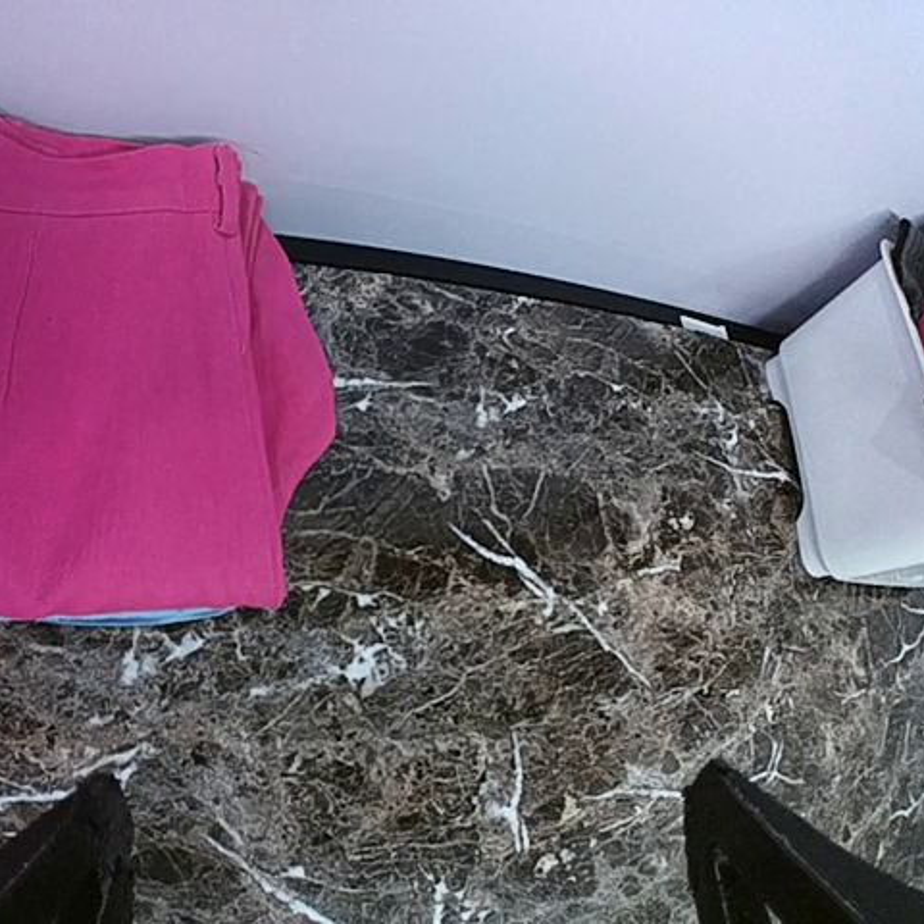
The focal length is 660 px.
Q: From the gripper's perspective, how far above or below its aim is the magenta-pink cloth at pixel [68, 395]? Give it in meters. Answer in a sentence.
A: Moving 0.010 m up aligns it.
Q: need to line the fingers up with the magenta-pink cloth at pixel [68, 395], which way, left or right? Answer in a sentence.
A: The answer is left.
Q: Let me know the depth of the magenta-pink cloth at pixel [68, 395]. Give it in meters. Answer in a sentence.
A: It's about 0.253 m away.
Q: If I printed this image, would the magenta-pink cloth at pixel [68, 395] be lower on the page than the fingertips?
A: No.
